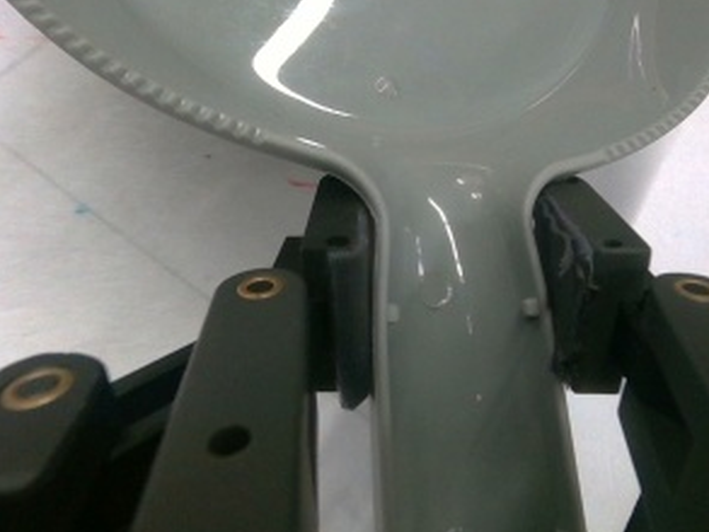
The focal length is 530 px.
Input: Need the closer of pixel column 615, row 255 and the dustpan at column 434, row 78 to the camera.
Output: Pixel column 615, row 255
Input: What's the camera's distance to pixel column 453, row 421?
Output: 7.7cm
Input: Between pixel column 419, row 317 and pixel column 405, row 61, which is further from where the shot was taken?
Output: Pixel column 405, row 61
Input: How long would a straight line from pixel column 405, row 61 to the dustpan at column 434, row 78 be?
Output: 0.7cm
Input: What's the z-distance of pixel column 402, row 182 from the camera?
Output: 9.1cm
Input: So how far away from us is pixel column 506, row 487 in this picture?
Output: 7.4cm
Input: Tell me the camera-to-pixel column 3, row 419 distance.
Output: 5.5cm
